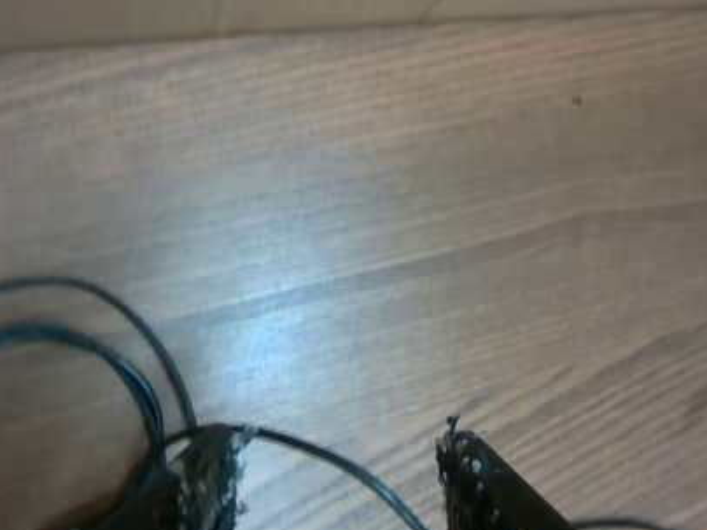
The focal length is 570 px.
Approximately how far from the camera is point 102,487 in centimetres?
29.4

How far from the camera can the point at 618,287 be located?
1.363ft

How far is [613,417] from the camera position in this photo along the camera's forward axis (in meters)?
0.397

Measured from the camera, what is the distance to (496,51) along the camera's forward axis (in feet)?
1.360

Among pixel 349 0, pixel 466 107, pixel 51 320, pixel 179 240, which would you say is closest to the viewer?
pixel 51 320

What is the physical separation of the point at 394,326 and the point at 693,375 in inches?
9.53

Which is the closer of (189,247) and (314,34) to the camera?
(189,247)

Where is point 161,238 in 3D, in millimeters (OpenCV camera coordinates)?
(-109, -15, 322)

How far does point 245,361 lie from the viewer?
32.6 cm

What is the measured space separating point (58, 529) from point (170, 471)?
0.871 feet

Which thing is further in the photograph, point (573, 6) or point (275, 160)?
point (573, 6)

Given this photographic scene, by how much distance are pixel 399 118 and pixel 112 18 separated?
7.21 inches

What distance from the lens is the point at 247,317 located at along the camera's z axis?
13.00 inches

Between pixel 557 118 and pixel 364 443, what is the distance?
0.273 m

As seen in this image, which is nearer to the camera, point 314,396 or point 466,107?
point 314,396

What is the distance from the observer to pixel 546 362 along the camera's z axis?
0.387m

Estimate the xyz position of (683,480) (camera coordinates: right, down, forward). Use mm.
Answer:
(236, 154, 407)

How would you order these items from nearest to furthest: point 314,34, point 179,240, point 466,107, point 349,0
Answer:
point 179,240, point 349,0, point 314,34, point 466,107

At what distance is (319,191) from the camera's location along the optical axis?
35.5cm

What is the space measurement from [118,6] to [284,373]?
22.1 cm

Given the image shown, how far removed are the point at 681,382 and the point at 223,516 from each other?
42.6cm

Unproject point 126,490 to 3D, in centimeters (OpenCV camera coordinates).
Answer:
(-11.9, 11.8, 29.7)

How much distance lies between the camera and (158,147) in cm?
32.9
